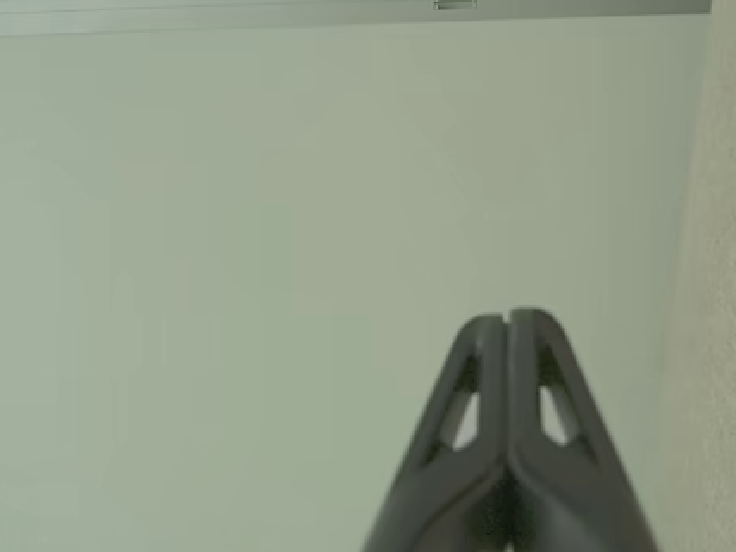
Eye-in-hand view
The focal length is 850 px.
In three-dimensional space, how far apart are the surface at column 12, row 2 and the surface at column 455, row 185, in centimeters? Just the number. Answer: 33.5
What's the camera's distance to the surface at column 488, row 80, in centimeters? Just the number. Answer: 60.2
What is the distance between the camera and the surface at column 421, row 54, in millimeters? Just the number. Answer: 600
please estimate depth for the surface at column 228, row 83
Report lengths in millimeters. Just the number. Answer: 609
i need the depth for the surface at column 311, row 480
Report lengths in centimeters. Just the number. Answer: 75.1
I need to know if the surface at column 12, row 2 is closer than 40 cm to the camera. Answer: No.
